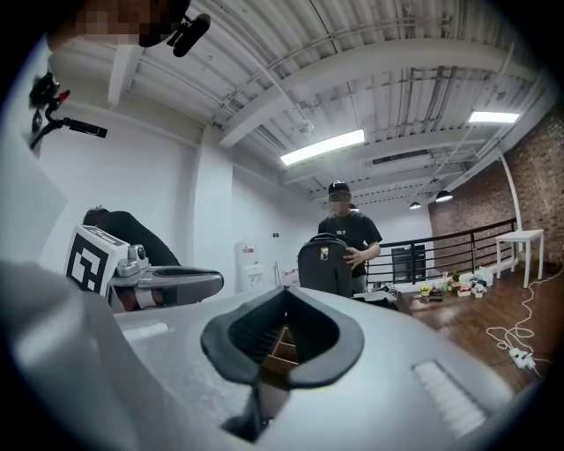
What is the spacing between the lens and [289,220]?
135.08 inches

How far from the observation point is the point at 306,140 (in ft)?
7.105

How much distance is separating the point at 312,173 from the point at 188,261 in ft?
9.277

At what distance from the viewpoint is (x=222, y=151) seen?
1726 mm

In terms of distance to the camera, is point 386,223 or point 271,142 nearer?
point 271,142

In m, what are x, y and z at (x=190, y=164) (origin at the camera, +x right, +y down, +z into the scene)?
(-1.325, -0.820, 1.535)

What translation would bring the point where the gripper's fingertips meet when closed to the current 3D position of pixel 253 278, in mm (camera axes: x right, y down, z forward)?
(-480, 791, 1774)

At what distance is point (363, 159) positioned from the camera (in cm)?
227.9

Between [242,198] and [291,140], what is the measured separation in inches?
53.74

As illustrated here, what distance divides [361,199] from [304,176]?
3.282m

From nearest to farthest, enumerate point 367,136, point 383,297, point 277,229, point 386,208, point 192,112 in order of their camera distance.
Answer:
point 383,297
point 192,112
point 367,136
point 277,229
point 386,208

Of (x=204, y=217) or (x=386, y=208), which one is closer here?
(x=204, y=217)

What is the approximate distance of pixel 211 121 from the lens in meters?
1.506

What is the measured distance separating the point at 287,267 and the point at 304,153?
2505 mm

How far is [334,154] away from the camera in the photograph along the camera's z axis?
2585mm

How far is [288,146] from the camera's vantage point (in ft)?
7.634

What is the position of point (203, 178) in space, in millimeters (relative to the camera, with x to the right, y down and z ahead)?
(-1038, -561, 1468)

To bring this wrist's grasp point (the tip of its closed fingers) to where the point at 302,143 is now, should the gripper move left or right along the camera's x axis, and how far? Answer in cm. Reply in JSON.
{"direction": "right", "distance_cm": 32.3}

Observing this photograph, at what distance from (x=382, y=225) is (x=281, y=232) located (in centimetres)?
433.4

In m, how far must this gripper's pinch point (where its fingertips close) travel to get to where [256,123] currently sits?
1.832

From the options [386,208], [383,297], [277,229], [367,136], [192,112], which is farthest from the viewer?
[386,208]

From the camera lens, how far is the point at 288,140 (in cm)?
215.2

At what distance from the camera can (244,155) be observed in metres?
2.270

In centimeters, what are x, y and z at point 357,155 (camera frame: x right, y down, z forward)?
(144.4, -136.0, 232.0)

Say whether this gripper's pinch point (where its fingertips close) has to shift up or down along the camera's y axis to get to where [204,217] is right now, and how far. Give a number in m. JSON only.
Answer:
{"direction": "up", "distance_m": 0.122}

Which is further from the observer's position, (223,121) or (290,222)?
(290,222)

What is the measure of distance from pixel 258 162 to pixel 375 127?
230.9cm
